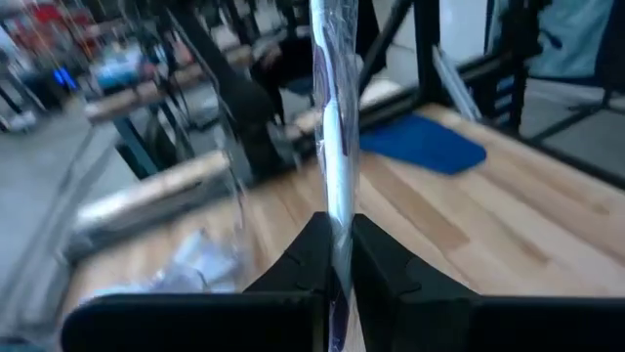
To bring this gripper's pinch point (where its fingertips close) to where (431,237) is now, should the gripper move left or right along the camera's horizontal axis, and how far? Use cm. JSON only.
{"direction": "right", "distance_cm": 13.6}

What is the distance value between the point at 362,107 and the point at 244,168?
0.910 ft

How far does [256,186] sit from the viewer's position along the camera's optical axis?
589mm

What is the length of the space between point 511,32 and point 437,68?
21.5 centimetres

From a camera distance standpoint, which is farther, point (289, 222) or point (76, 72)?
point (76, 72)

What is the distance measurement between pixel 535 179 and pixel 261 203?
1.348ft

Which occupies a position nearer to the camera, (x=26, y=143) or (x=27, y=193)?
(x=27, y=193)

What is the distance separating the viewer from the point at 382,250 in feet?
0.253

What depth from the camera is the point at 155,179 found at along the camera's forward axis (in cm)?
69.0

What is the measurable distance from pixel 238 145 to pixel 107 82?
1550 millimetres

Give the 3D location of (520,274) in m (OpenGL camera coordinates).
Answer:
(0.215, -0.100, -0.329)

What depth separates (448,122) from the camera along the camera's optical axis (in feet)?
1.911

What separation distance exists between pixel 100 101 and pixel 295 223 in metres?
1.592

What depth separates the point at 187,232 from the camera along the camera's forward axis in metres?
0.536

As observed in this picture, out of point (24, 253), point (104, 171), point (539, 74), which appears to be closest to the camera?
point (539, 74)

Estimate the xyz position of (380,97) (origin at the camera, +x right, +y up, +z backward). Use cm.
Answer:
(14.5, 18.1, -70.1)

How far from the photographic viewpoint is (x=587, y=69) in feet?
5.855

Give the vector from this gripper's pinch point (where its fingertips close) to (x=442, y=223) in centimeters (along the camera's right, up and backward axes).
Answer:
(15.5, -3.8, -29.8)

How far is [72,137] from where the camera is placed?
415.0 centimetres

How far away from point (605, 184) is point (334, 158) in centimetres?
44.7

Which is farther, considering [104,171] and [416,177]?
[104,171]

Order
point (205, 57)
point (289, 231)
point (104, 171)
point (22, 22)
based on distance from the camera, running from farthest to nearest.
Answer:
1. point (22, 22)
2. point (104, 171)
3. point (205, 57)
4. point (289, 231)

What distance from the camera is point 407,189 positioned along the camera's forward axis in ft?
1.562

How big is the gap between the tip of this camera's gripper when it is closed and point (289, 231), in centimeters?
37.3

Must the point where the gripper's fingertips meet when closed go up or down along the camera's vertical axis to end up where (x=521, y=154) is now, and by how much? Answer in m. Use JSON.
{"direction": "up", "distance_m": 0.057}

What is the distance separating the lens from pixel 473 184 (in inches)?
17.61

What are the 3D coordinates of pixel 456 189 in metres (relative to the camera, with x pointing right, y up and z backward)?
(0.201, -0.014, -0.449)
